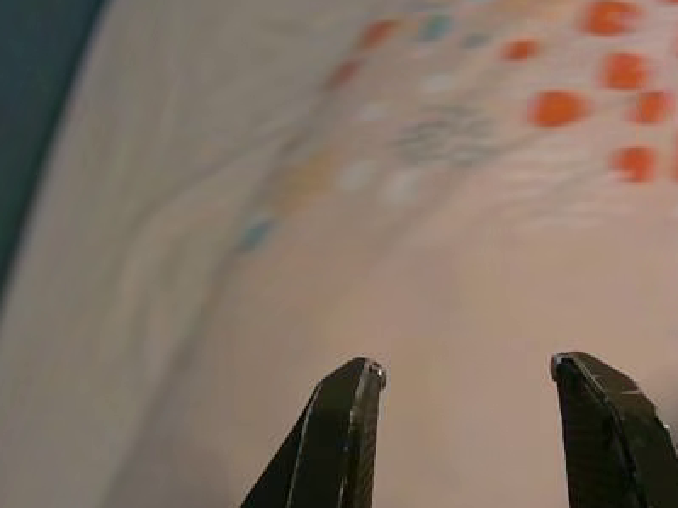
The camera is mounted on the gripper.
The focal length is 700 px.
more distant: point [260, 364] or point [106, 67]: point [106, 67]
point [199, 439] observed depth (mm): 378
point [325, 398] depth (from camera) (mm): 94
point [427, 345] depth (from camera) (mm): 328
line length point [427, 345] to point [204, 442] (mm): 134
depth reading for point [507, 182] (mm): 359
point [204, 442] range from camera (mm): 374
